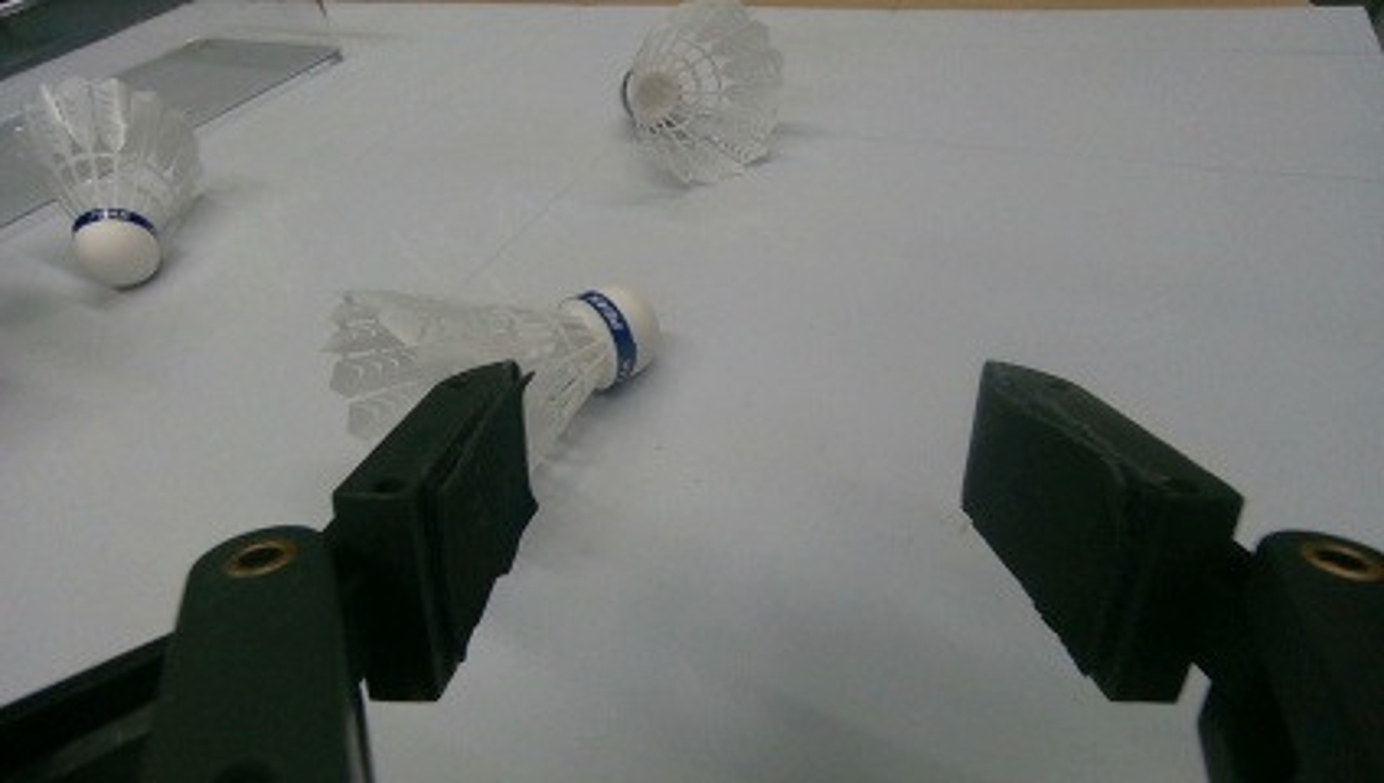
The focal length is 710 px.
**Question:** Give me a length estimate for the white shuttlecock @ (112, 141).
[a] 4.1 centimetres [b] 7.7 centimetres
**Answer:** [b]

